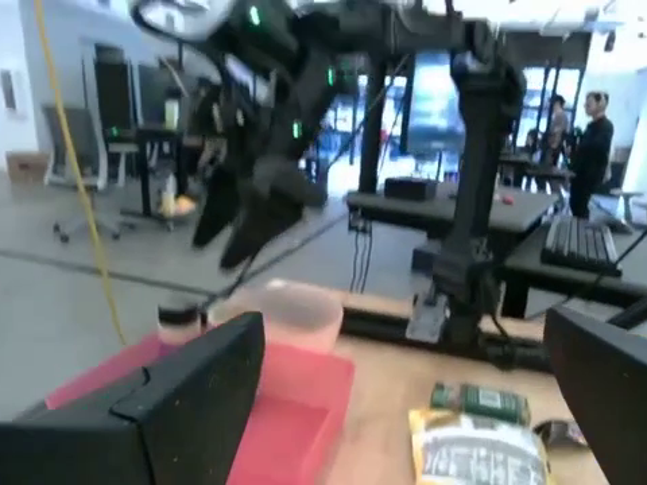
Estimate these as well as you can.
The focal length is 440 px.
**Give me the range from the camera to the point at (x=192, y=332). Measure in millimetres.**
Approximately 523 millimetres.

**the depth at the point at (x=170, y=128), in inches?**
Approximately 162.3 inches.

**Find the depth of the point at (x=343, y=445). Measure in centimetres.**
Approximately 46.1 centimetres.

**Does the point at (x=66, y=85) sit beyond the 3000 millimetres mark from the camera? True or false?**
True.

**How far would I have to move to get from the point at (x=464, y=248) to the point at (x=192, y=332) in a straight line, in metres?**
Approximately 0.376 metres.

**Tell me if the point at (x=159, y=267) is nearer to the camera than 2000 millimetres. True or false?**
False.

